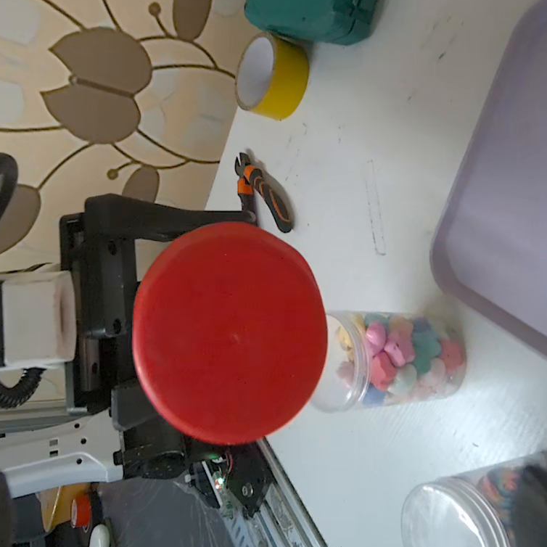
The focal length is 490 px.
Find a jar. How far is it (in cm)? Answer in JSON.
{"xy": [395, 358], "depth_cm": 33.4}
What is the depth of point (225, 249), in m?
0.156
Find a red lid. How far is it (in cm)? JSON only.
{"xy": [231, 313], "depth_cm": 15.5}
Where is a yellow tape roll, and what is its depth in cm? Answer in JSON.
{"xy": [273, 67], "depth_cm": 55.6}
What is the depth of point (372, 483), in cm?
43.5
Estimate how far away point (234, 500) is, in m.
0.586
